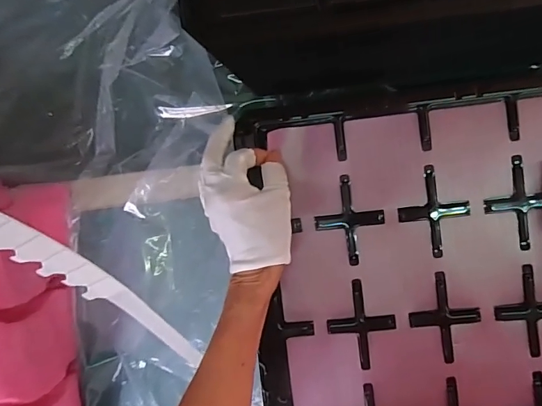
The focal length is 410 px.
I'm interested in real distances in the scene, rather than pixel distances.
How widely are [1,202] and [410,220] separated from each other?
1.650ft

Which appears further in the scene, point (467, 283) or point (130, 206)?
point (130, 206)

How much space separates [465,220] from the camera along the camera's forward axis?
14.53 inches

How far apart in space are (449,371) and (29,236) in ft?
1.215

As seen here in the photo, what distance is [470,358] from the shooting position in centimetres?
38.0

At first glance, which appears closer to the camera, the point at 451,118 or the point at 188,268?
the point at 451,118

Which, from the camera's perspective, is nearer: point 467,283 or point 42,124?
point 467,283

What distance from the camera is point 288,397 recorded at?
1.374 feet

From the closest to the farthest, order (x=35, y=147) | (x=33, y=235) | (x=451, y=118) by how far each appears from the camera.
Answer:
(x=33, y=235), (x=451, y=118), (x=35, y=147)

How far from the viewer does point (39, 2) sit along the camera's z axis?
550 mm

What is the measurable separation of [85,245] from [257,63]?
317 mm

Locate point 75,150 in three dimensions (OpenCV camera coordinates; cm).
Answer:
(-24.1, -6.7, 55.1)

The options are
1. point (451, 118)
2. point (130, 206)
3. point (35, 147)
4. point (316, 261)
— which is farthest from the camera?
point (35, 147)

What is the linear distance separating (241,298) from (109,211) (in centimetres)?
25.3

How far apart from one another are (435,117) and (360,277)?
17.2 cm

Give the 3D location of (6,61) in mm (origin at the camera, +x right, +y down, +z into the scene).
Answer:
(-329, -181, 563)

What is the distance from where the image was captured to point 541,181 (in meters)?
0.352

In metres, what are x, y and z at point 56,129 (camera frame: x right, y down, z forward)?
(-0.268, -0.094, 0.559)

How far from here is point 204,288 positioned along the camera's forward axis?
21.00 inches

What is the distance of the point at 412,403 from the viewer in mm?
391

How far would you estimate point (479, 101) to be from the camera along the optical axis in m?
0.355

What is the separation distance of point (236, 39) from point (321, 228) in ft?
0.621

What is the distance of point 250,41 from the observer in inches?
13.85
